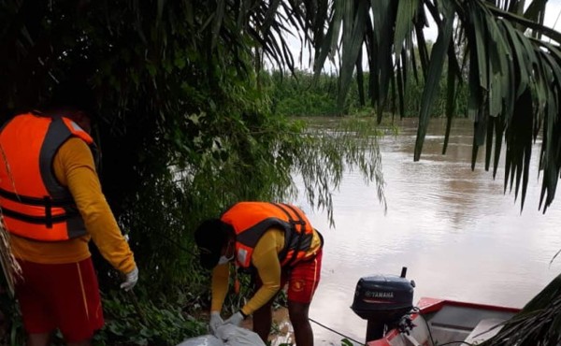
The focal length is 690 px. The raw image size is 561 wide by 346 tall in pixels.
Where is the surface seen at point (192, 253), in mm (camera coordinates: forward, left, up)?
(4977, 636, -582)

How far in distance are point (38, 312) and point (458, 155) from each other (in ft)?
58.7

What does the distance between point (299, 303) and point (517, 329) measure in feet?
7.80

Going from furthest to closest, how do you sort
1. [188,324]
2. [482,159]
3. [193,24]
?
[482,159] → [188,324] → [193,24]

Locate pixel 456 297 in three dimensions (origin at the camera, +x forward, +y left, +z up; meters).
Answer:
(7.82, -1.99, -1.41)

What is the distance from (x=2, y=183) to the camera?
92.5 inches

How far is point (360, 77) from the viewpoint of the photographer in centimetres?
183

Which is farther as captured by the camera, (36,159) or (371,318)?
(371,318)

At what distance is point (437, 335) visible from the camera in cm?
443

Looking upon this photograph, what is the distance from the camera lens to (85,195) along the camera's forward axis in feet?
7.52

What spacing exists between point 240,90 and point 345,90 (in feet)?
10.8

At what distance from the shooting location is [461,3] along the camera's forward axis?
1744 mm

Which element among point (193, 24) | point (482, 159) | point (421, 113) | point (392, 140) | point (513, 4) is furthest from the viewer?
point (392, 140)

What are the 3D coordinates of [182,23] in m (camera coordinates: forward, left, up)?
(3.04, 0.43, 0.66)

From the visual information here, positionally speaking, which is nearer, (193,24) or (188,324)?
(193,24)

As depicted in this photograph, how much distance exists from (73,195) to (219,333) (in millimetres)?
885

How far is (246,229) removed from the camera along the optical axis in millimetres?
3111

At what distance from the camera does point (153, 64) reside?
3092 millimetres

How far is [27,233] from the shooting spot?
7.64 ft

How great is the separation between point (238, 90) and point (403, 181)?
11328mm

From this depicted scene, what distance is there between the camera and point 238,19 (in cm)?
194

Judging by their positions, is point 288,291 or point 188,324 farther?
point 188,324

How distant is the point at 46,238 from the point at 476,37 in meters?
1.52
